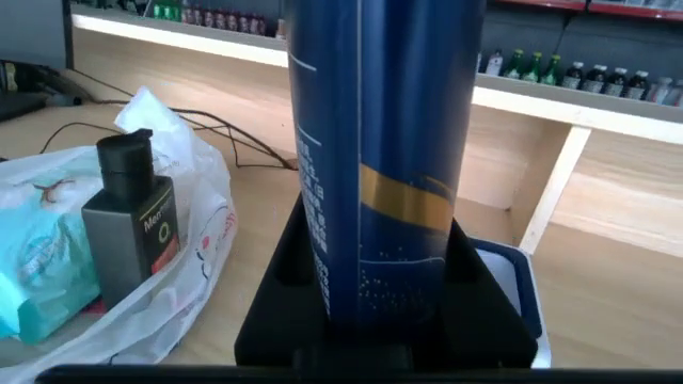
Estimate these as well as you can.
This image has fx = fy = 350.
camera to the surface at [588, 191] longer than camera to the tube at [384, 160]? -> yes
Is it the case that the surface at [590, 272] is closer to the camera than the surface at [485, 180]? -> yes
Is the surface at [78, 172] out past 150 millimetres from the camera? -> yes
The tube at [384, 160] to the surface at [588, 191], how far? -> 505 millimetres
